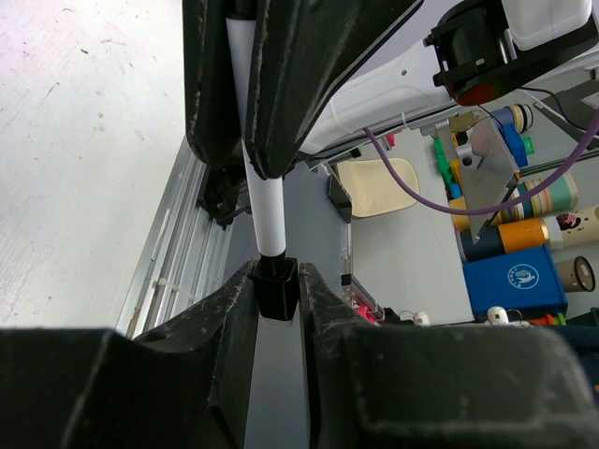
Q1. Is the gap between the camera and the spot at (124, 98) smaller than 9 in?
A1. No

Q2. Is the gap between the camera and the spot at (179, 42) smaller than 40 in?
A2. Yes

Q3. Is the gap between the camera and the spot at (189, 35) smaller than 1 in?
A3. No

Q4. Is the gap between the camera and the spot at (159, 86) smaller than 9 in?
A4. No

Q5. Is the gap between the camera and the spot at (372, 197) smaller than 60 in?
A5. No

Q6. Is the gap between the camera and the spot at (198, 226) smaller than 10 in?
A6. No

